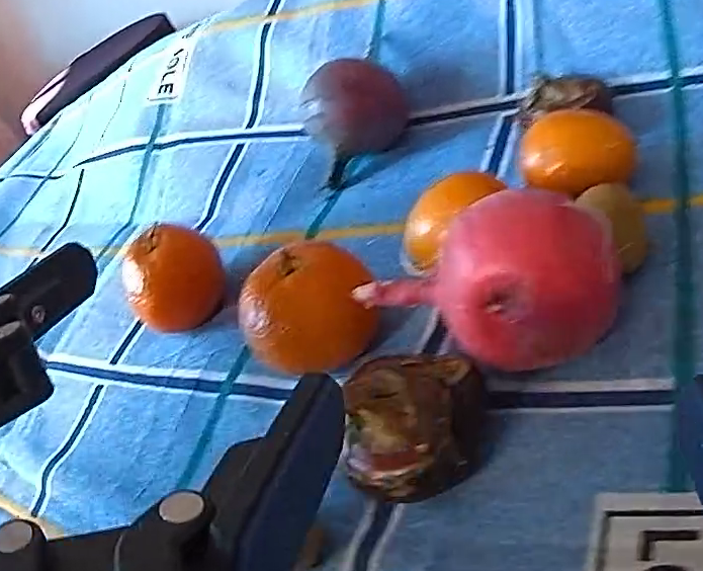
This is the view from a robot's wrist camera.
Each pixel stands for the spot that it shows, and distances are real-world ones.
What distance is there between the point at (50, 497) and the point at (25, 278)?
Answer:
11.1cm
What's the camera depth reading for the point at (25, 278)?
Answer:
17.3cm
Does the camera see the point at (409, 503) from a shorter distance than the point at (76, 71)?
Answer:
Yep
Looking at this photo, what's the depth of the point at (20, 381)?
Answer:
13.7cm
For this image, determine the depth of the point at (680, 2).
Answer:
22.8cm
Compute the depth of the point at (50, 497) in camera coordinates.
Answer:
23.2cm
